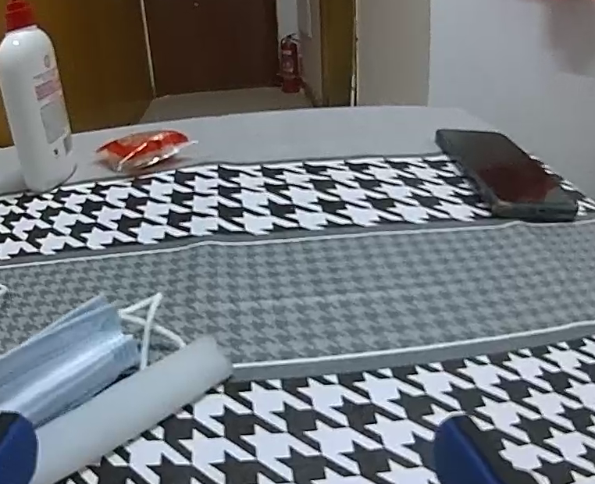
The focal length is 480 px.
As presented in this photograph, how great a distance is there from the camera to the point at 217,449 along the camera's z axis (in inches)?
6.59

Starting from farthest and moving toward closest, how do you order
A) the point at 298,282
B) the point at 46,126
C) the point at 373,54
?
the point at 373,54, the point at 46,126, the point at 298,282

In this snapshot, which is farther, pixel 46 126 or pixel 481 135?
pixel 481 135

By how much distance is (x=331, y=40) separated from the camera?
2.647 meters

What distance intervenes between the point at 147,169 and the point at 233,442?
29.4cm

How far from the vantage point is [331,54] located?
2696 mm

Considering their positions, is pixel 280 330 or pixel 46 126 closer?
pixel 280 330

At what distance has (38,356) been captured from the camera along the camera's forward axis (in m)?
0.165

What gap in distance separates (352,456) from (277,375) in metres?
0.052

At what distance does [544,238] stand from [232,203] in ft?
0.733

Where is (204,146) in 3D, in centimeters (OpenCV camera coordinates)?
(-8.7, -9.2, 44.4)

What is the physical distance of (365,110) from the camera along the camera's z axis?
539mm

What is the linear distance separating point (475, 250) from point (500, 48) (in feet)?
4.002

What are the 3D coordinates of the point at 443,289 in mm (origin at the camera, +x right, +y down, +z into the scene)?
(81, 25, 253)

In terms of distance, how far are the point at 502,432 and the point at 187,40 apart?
388.8cm

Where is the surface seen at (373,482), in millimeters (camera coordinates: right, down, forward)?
(30, 85, 155)

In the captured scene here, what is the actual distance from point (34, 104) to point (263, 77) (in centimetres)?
364.8

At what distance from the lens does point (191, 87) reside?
12.241 feet

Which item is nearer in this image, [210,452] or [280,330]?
[210,452]

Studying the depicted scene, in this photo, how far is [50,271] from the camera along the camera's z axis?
10.77 inches

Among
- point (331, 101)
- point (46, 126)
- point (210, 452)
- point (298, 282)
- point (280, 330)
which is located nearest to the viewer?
point (210, 452)

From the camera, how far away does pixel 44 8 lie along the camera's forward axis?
4.965 ft

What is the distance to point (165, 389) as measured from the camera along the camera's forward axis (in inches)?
7.07
